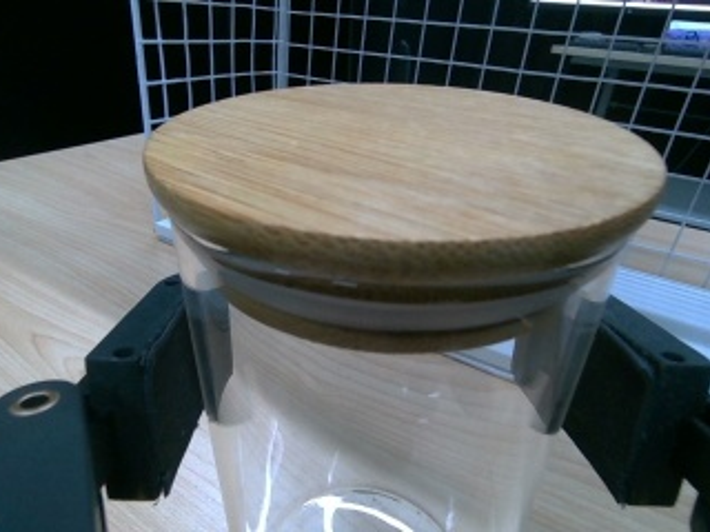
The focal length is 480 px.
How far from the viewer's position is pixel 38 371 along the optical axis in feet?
0.74

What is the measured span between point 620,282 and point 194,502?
0.960 feet

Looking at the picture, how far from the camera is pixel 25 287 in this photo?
0.29 m

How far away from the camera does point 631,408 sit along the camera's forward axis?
0.238ft

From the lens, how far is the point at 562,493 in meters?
0.20

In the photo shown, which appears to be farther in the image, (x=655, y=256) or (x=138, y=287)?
(x=655, y=256)

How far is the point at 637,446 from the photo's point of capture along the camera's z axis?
72 mm

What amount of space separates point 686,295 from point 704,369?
0.30 m

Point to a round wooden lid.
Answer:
(404,189)

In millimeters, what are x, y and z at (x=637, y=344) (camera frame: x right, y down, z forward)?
(42, 12, 73)

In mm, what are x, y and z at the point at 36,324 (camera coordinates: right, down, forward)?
(-178, 33, 258)

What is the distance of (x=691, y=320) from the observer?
0.974ft

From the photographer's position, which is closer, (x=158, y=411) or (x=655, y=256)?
(x=158, y=411)

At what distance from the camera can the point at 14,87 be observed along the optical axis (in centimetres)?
101.2

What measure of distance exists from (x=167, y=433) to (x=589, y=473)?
7.73 inches

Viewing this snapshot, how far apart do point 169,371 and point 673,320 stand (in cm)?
31.1

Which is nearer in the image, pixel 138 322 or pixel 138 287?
pixel 138 322

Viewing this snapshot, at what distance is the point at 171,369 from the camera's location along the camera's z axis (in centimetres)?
7.3
